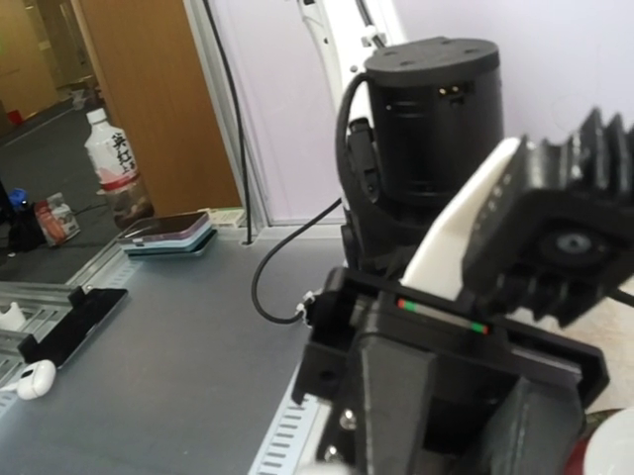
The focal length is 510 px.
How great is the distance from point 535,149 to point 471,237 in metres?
0.038

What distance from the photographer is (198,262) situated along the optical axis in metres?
0.740

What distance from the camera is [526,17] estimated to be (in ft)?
1.791

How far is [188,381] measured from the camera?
521mm

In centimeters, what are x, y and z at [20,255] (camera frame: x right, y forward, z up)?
(-186.0, 295.5, -11.3)

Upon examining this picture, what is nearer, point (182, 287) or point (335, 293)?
point (335, 293)

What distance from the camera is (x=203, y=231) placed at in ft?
2.503

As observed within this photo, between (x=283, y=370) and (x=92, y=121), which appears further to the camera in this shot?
(x=92, y=121)

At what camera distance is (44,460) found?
0.452m

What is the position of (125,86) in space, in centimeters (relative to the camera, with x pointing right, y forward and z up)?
(-56.6, 144.5, 45.9)

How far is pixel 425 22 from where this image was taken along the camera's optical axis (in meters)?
0.587

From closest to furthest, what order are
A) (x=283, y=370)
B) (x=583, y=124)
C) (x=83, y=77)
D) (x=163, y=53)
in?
(x=583, y=124) < (x=283, y=370) < (x=163, y=53) < (x=83, y=77)

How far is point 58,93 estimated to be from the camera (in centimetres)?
569.4

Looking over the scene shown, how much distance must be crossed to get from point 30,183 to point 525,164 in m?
4.630

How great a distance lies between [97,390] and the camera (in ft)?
1.751

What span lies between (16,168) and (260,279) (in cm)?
487.9

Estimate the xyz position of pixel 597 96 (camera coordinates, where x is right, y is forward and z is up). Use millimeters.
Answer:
(355, 565, 176)

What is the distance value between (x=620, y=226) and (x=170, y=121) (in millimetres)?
1484

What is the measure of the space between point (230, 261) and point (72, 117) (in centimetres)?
571.1

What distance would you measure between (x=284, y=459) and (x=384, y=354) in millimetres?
318

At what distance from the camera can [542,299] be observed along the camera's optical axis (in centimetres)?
11.4

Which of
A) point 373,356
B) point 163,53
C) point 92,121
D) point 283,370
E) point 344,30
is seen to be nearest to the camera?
point 373,356
